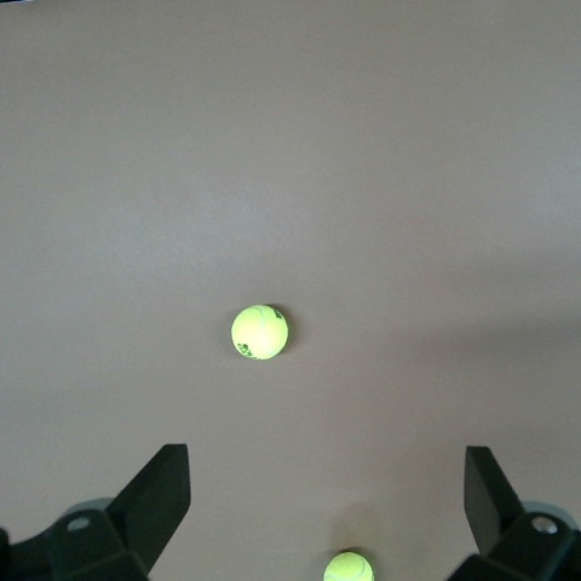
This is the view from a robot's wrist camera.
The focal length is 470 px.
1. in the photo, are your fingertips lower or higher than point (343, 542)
higher
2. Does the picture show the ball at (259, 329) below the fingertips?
no
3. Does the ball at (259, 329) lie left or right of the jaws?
left
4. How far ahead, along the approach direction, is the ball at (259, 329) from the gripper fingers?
~16.2 inches
